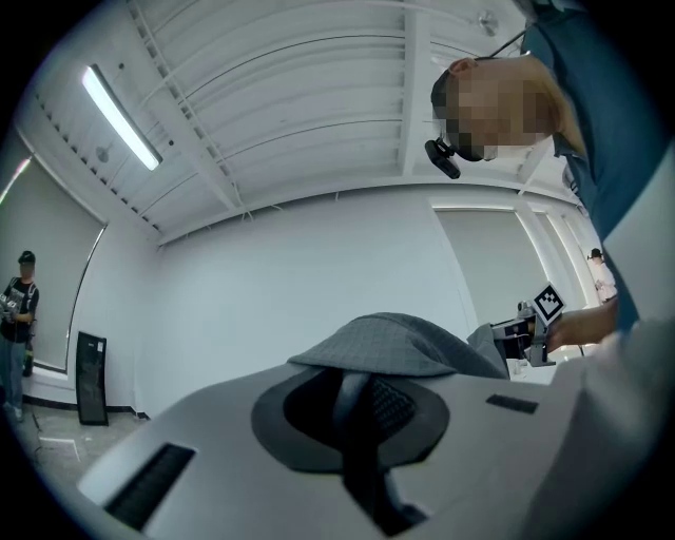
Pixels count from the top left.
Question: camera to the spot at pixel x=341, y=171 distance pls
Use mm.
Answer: 1514

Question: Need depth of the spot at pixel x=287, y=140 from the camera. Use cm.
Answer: 118.3

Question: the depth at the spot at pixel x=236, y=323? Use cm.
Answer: 121.7

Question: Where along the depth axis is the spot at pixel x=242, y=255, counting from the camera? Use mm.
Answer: 1513

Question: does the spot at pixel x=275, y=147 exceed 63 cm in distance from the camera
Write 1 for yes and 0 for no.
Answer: 1

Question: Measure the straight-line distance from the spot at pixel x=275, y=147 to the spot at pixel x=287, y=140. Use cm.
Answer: 13.0

